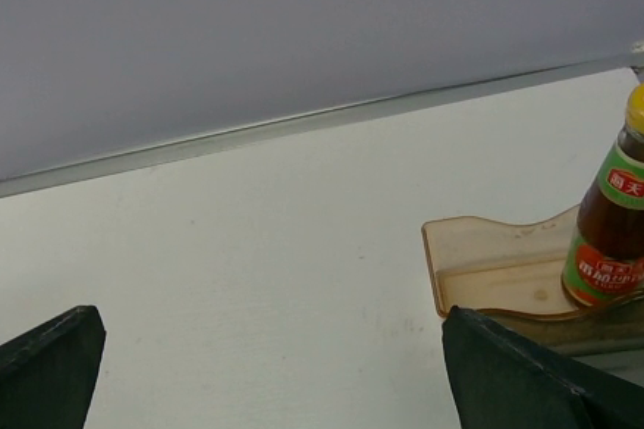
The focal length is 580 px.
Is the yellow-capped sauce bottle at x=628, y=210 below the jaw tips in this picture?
No.

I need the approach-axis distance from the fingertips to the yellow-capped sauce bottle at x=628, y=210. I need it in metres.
That'd be 0.141 metres.

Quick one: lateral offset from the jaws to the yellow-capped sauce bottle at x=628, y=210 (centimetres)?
That's 20.1 centimetres right.

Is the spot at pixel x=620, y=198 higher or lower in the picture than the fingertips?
The spot at pixel x=620, y=198 is higher in the picture.

